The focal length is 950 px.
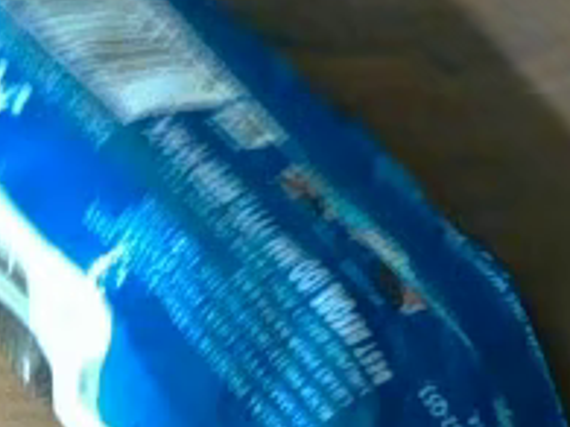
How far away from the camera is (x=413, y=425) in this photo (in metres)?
0.082

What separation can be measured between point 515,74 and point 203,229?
0.140 ft

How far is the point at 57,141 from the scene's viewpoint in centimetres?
9.6

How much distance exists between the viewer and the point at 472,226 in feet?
0.379

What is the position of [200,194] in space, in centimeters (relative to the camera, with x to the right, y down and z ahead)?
(-0.8, -0.2, 9.3)

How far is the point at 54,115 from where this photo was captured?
0.097 meters

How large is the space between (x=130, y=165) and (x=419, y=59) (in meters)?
0.042

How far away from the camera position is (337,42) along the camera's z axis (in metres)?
0.128

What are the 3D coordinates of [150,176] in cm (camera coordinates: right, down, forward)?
(-1.2, -0.3, 9.4)

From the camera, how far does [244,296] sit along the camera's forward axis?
87mm

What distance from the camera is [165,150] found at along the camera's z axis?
9.6cm

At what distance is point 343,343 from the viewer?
0.277ft

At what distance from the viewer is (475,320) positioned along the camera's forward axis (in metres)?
0.099

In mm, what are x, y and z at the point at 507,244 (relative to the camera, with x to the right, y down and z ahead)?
(27, 4, 112)
